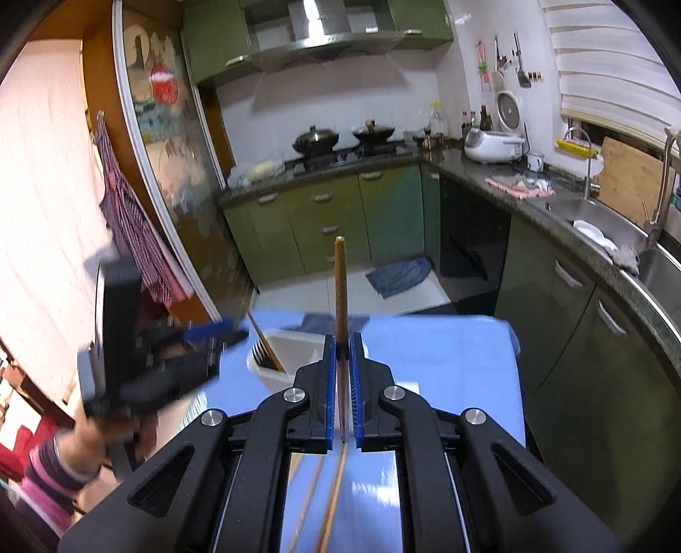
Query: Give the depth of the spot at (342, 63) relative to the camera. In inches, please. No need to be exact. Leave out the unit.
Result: 57
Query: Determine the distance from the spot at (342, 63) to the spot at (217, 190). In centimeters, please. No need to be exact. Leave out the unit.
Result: 131
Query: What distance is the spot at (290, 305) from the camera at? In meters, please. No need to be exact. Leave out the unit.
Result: 1.78
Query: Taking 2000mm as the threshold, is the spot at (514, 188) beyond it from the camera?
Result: No
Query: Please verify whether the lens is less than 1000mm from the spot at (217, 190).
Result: No
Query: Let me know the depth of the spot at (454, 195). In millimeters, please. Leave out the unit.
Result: 1126
